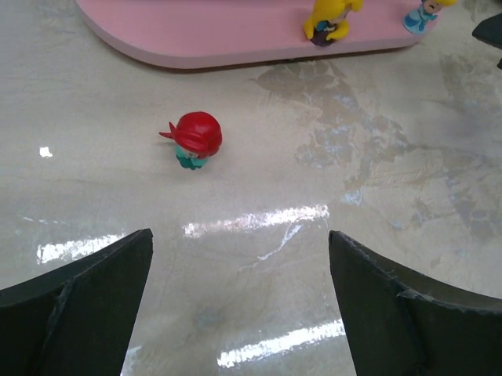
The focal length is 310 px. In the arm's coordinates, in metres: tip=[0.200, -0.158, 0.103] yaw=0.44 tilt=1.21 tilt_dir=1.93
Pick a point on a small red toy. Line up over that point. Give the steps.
Small red toy: pixel (196, 135)
Where the gripper would land: (220, 264)
Offset right in the picture ≈ -0.024 m
Offset up in the picture ≈ 0.079 m
Picture right, in the arm's axes = (cos(yaw), sin(yaw)) = (cos(0.44), sin(0.44)) = (0.905, 0.426)
Picture up, in the arm's axes = (-sin(yaw), cos(yaw)) = (-0.426, 0.905)
Move = offset right × picture right + offset up × picture up = -0.024 × (0.905, 0.426) + 0.079 × (-0.426, 0.905) = (-0.055, 0.061) m
Goal = tip + move = (0.200, -0.158) + (-0.055, 0.061) = (0.145, -0.097) m
Length of the move = √((-0.055)² + 0.061²) = 0.082 m
Lined up before the move (within 0.02 m)? 0.082 ≥ 0.02, so no
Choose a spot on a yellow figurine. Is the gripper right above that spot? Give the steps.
Yellow figurine: pixel (326, 27)
Where the gripper would land: (220, 264)
Offset right in the picture ≈ 0.080 m
Offset up in the picture ≈ 0.198 m
Picture right, in the arm's axes = (cos(yaw), sin(yaw)) = (cos(0.44), sin(0.44)) = (0.905, 0.426)
Picture up, in the arm's axes = (-sin(yaw), cos(yaw)) = (-0.426, 0.905)
Move = offset right × picture right + offset up × picture up = 0.080 × (0.905, 0.426) + 0.198 × (-0.426, 0.905) = (-0.012, 0.213) m
Goal = tip + move = (0.200, -0.158) + (-0.012, 0.213) = (0.188, 0.055) m
Length of the move = √((-0.012)² + 0.213²) = 0.213 m
Lined up (within 0.02 m)? 0.213 ≥ 0.02, so no
